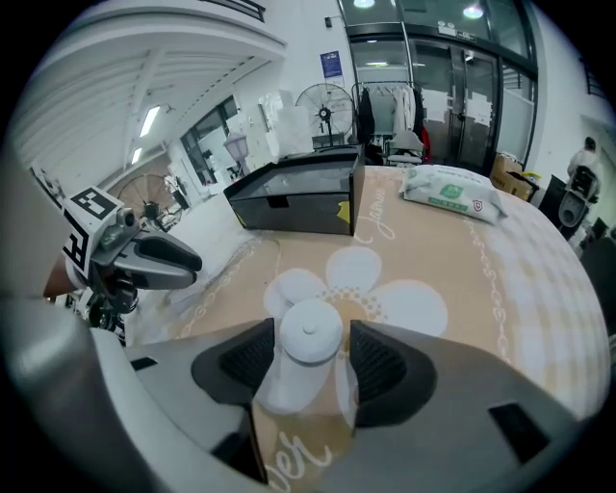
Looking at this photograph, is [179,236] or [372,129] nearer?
[179,236]

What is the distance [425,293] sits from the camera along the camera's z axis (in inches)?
4.74

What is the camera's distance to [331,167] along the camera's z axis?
244mm

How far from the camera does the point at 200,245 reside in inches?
10.25

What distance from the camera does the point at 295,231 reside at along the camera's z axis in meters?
0.224

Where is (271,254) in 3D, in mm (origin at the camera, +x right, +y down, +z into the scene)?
(-56, 6, 199)

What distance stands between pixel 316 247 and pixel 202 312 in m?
0.169

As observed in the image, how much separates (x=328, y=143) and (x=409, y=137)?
128.7 centimetres

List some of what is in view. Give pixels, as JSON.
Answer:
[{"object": "white tape measure", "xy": [308, 332]}]

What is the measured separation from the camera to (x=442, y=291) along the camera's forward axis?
11.6cm

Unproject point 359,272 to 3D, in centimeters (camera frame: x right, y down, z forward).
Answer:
(5.2, 2.3, 15.4)

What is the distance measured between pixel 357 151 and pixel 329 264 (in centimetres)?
24.9

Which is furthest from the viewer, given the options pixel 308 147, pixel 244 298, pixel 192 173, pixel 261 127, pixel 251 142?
pixel 192 173

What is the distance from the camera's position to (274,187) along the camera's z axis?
0.227 metres

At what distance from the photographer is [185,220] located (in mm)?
402

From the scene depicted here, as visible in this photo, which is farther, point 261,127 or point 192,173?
point 192,173

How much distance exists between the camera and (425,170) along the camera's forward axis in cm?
20.3

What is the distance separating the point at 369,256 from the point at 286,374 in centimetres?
14.6
